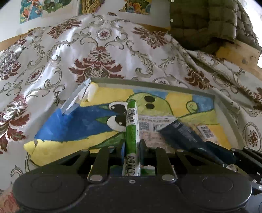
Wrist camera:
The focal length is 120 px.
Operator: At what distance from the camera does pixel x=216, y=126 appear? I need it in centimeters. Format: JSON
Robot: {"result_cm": 23.2}
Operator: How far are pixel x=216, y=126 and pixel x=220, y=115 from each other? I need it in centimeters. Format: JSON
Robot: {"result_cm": 3.7}
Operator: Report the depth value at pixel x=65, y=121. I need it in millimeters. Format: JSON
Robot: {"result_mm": 198}
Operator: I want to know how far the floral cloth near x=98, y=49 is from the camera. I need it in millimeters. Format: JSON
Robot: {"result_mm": 360}
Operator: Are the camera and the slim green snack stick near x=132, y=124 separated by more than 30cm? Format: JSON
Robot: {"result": false}
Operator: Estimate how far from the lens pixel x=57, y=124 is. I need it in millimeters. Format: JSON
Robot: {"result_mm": 179}
